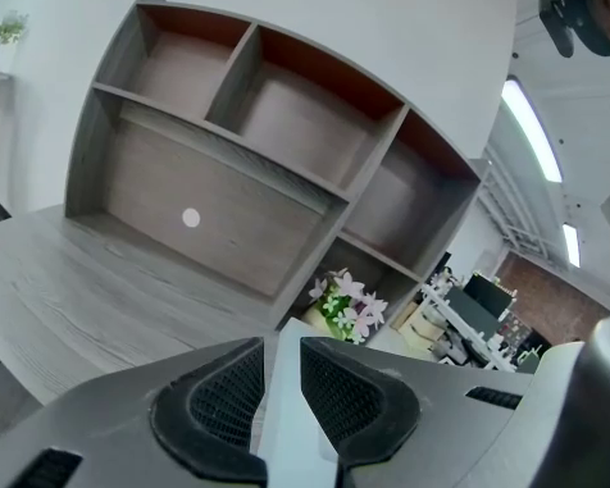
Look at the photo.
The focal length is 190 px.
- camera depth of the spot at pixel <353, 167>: 16.8 inches
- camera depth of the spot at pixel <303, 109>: 15.6 inches
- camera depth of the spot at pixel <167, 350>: 9.6 inches
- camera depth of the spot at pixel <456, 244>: 131.7 inches
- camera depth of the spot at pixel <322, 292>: 18.0 inches
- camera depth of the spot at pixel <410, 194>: 19.3 inches
